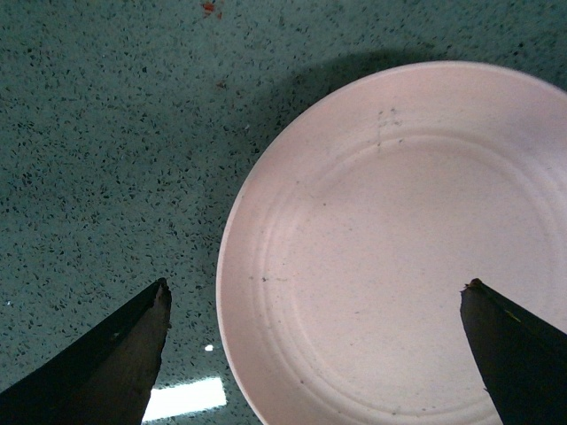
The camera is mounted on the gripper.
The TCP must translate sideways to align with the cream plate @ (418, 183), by 2.6 in to the right.
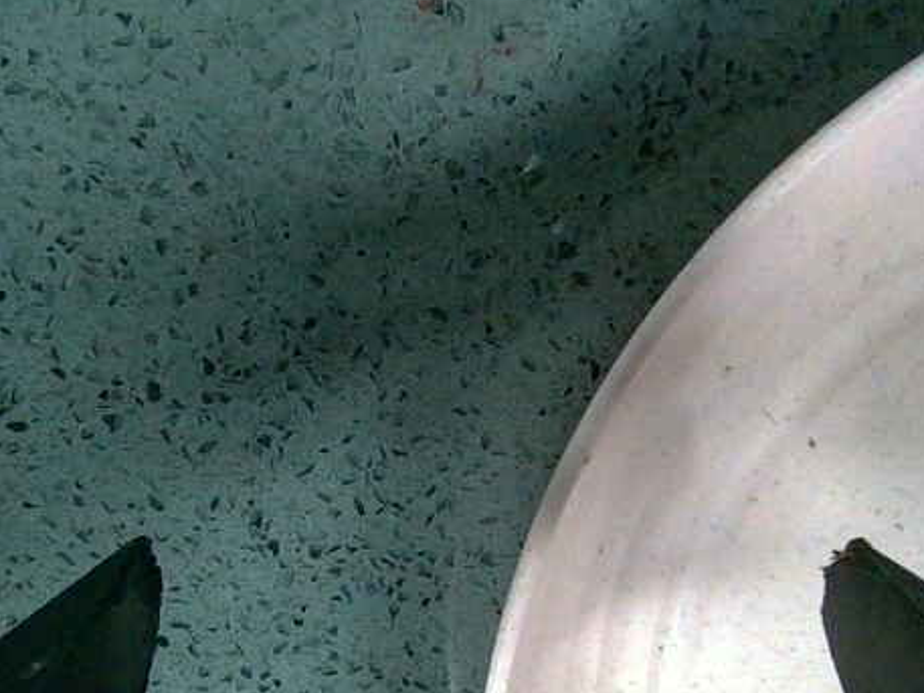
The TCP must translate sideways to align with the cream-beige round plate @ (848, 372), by 2.3 in to the right.
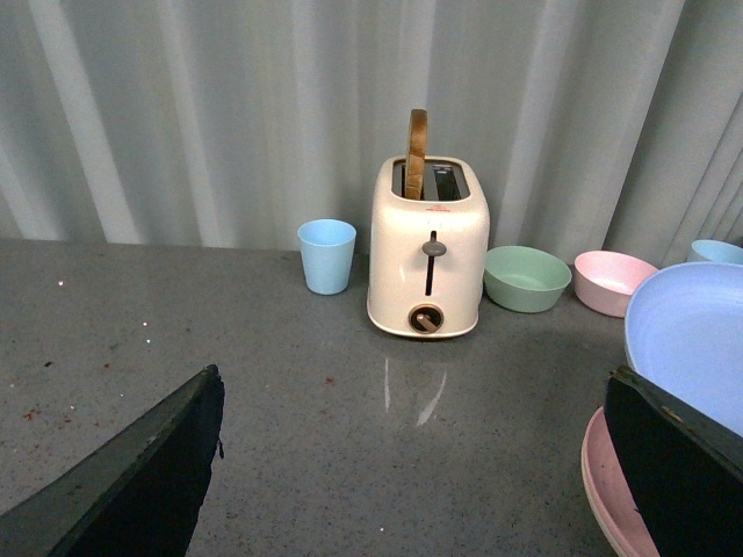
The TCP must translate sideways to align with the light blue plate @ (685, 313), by 9.3 in to the right.
